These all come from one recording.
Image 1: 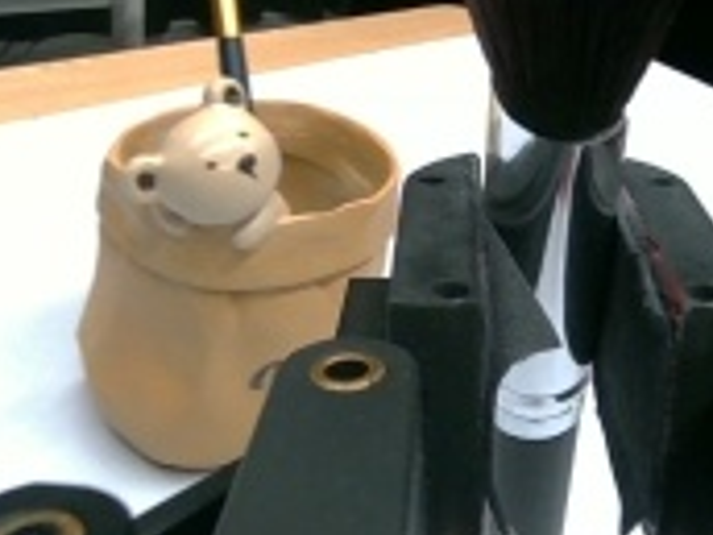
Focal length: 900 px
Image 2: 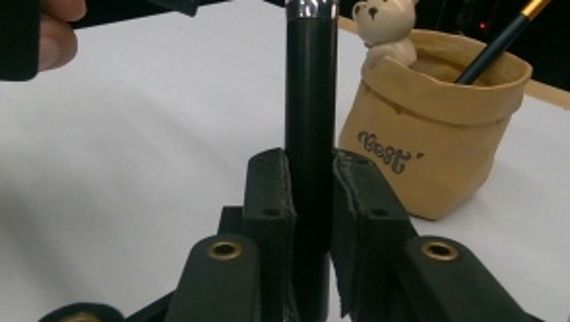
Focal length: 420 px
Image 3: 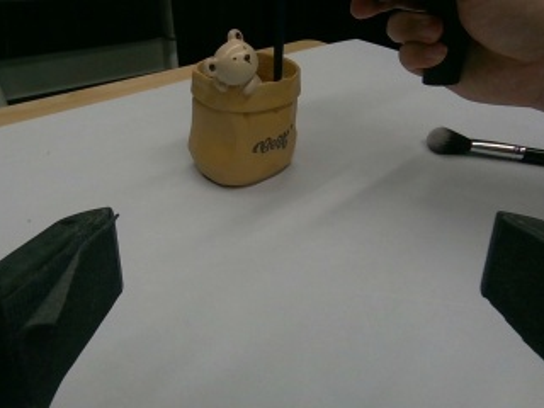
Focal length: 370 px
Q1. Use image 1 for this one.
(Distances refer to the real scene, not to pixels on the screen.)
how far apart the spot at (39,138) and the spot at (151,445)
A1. approximately 196 millimetres

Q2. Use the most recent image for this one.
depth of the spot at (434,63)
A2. approximately 244 millimetres

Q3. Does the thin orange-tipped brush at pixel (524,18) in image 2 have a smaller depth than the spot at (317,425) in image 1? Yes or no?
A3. no

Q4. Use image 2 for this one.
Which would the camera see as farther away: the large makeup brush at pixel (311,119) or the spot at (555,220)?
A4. the spot at (555,220)

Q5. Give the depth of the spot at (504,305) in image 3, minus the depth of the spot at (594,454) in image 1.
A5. -191 millimetres

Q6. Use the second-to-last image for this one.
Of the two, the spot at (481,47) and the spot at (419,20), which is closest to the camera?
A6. the spot at (481,47)

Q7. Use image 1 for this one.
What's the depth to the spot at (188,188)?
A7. approximately 196 millimetres

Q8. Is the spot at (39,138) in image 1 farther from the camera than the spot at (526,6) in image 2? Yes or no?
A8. yes

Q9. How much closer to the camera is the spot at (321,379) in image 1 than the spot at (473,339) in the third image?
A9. 117 millimetres

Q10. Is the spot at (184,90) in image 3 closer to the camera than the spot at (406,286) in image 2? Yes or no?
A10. no

